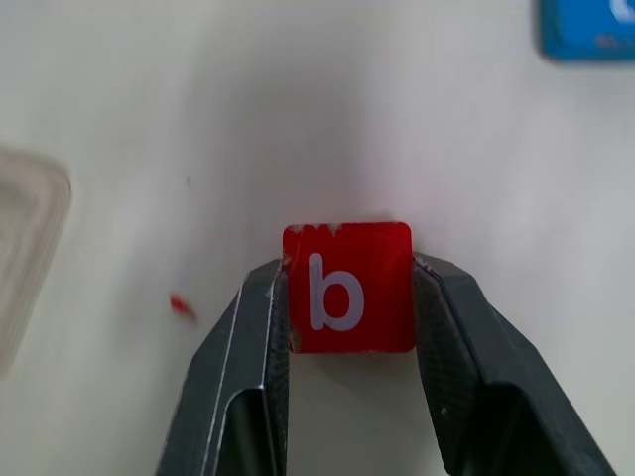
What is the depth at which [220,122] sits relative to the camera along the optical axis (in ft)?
0.371

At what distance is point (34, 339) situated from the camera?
0.108 metres

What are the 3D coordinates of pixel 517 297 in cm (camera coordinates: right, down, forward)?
(5.3, 1.5, 10.0)

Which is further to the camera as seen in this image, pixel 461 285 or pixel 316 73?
pixel 316 73

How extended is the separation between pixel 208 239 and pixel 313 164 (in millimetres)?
36

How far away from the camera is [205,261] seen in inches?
4.27

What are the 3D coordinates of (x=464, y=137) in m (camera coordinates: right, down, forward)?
(0.042, -0.028, 0.108)

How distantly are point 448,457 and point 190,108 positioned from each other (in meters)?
0.108

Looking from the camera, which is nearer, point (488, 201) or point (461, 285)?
point (461, 285)

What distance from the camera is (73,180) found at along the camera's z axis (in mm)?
113

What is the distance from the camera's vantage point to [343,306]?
0.307ft

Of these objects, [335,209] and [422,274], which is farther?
[335,209]

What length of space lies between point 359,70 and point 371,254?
0.180 ft

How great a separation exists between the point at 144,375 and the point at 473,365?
0.278ft

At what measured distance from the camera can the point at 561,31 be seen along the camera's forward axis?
104mm

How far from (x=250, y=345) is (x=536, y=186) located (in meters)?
0.086

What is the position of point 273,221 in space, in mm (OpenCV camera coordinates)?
(-11, -4, 110)

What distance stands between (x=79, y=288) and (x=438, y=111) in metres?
0.112

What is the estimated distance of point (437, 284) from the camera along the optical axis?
0.079m

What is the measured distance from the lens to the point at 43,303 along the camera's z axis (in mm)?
109

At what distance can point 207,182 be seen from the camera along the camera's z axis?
111mm
